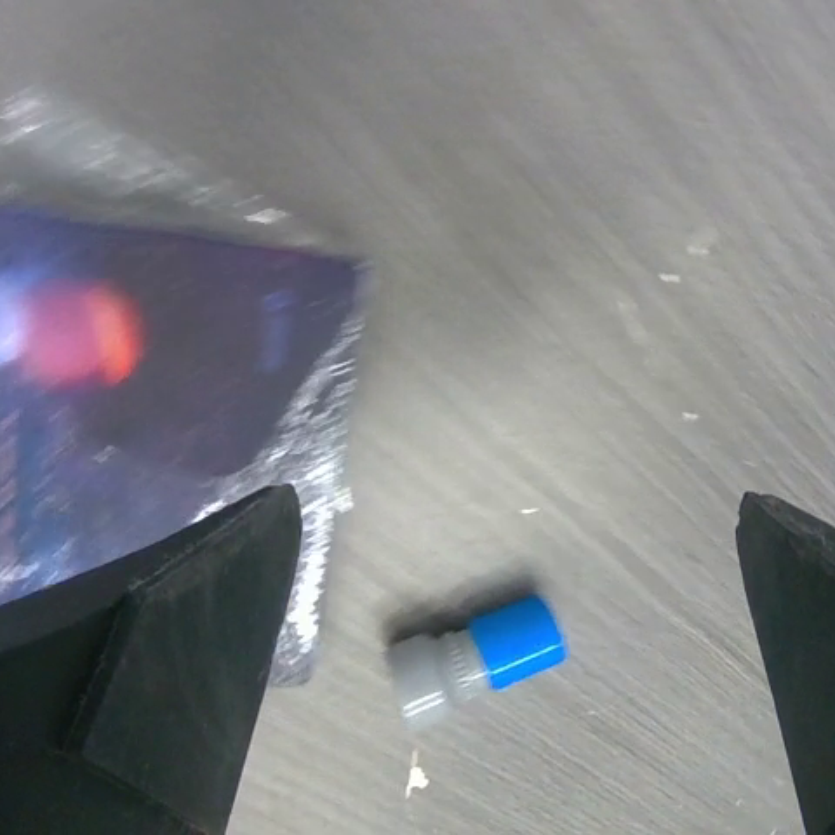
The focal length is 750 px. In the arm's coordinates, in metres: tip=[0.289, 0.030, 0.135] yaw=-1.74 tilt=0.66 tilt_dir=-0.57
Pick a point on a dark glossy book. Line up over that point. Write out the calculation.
Dark glossy book: at (53, 383)
Going straight down, the gripper lands at: (415, 381)
Error right in the picture ≈ -0.107 m
Error up in the picture ≈ 0.010 m
Picture right, in the arm's axes = (cos(yaw), sin(yaw)) = (cos(-1.74), sin(-1.74)) = (-0.168, -0.986)
Picture up, in the arm's axes = (-sin(yaw), cos(yaw)) = (0.986, -0.168)
Move = error right × picture right + error up × picture up = -0.107 × (-0.168, -0.986) + 0.010 × (0.986, -0.168) = (0.028, 0.104) m
New position = tip + move = (0.289, 0.030) + (0.028, 0.104) = (0.317, 0.134) m
Distance to move = √(0.028² + 0.104²) = 0.108 m
Lined up before the move (within 0.02 m)? 0.108 ≥ 0.02, so no
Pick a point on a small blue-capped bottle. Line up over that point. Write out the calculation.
Small blue-capped bottle: at (479, 653)
Going straight down, the gripper lands at: (415, 381)
Error right in the picture ≈ 0.017 m
Error up in the picture ≈ -0.100 m
Picture right, in the arm's axes = (cos(yaw), sin(yaw)) = (cos(-1.74), sin(-1.74)) = (-0.168, -0.986)
Picture up, in the arm's axes = (-sin(yaw), cos(yaw)) = (0.986, -0.168)
Move = error right × picture right + error up × picture up = 0.017 × (-0.168, -0.986) + (-0.100) × (0.986, -0.168) = (-0.101, 0.000) m
New position = tip + move = (0.289, 0.030) + (-0.101, 0.000) = (0.188, 0.030) m
Distance to move = √((-0.101)² + 0.000²) = 0.101 m
Lined up before the move (within 0.02 m)? 0.101 ≥ 0.02, so no
